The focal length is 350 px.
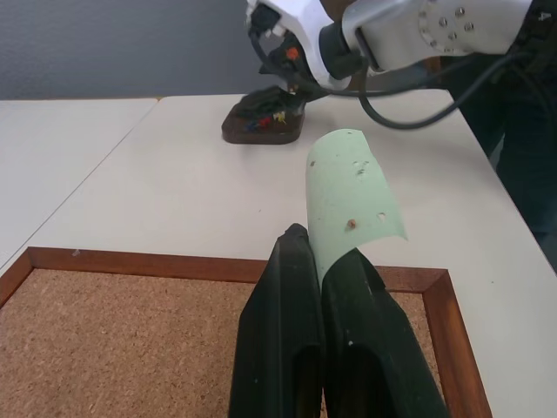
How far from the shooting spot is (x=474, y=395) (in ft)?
0.55

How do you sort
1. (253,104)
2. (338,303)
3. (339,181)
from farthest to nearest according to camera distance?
(253,104)
(339,181)
(338,303)

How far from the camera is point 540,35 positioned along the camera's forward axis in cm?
22.5

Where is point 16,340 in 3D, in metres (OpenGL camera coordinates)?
(-0.158, -0.078, -0.205)

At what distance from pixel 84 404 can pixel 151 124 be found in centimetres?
36.1

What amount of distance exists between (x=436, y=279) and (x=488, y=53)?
0.563 feet

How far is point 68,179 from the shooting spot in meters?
0.37

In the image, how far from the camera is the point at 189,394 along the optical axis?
17.7 centimetres

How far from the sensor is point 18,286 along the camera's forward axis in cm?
23.4

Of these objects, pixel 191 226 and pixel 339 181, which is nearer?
pixel 339 181

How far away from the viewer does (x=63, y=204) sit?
33.3cm

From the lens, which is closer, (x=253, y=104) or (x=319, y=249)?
(x=319, y=249)

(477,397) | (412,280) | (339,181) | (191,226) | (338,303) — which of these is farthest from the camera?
(191,226)

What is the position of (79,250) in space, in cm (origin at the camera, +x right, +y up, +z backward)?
(-14.1, -2.8, -24.4)

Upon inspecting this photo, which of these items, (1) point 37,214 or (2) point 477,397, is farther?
(1) point 37,214

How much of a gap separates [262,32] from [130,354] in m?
0.27

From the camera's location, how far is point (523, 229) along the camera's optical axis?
0.26 m

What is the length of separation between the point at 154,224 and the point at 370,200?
25.7 cm

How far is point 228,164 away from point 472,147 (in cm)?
25.2

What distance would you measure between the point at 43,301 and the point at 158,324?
0.09m

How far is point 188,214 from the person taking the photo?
30.5cm

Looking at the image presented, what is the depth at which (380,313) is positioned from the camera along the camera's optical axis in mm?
61

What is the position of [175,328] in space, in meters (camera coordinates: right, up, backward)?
(-0.062, -0.071, -0.207)
